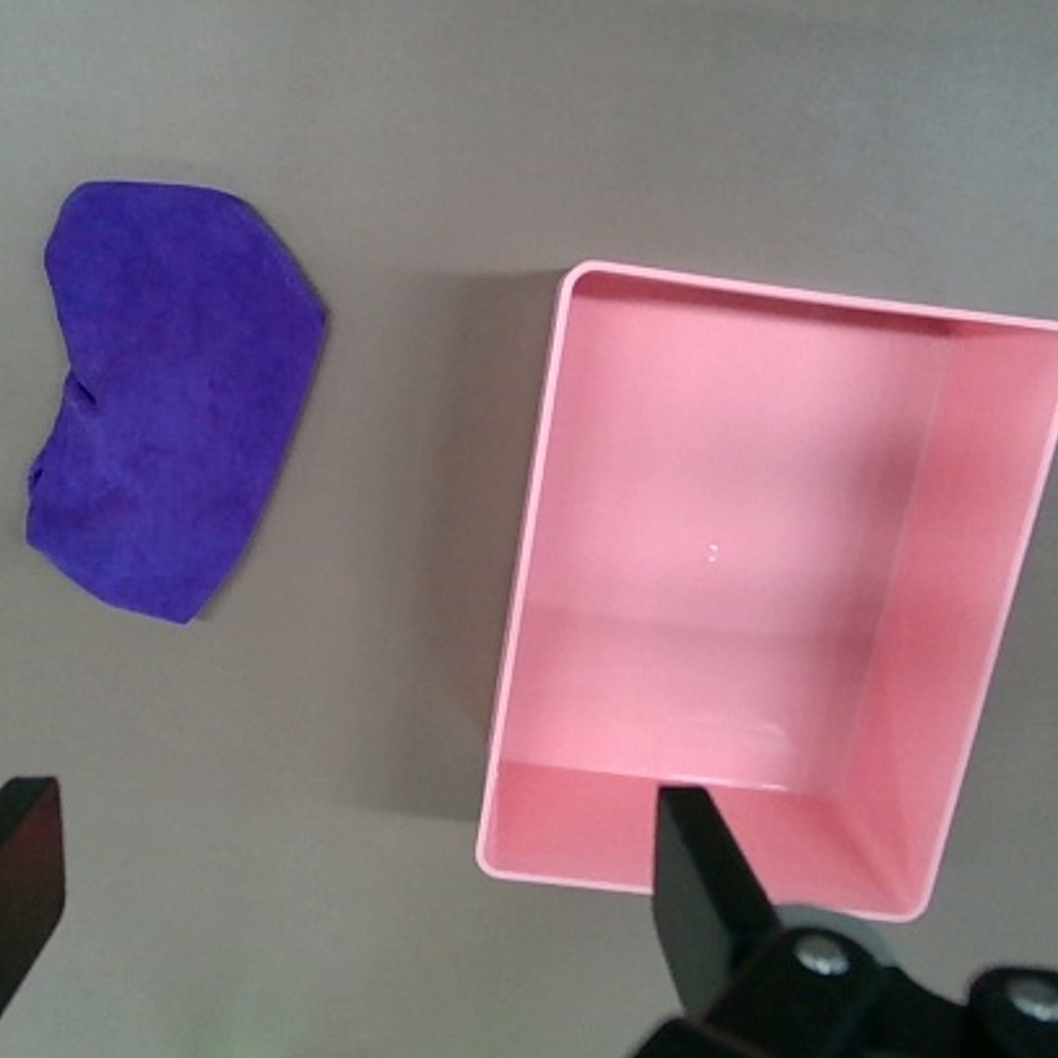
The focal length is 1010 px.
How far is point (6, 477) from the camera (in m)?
0.584
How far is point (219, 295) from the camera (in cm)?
55.3
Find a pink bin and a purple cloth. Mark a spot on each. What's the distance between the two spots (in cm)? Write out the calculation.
Pink bin: pixel (783, 492), depth ~ 57.5 cm
Purple cloth: pixel (188, 315), depth ~ 55.6 cm
Difference across the image ~ 35.0 cm
Depth difference = 57.5 - 55.6 = 1.9 cm
Total distance = sqrt(difference across the image**2 + depth difference**2) = sqrt(35.0**2 + 1.9**2) = 35.1 cm
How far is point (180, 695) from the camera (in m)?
0.614
